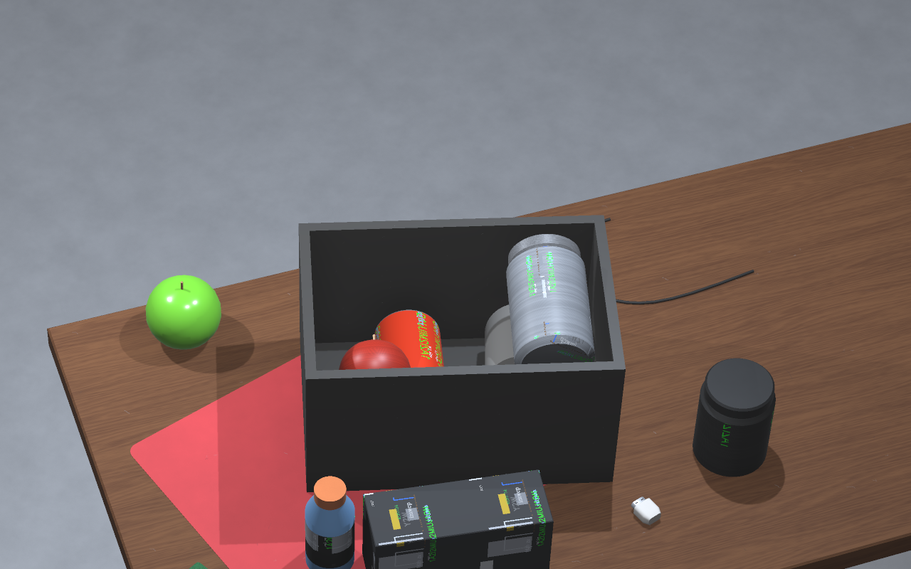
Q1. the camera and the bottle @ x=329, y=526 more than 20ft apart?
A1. No

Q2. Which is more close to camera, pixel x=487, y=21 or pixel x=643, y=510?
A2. Pixel x=643, y=510

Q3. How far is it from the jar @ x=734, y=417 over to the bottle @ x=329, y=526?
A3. Approximately 1.3ft

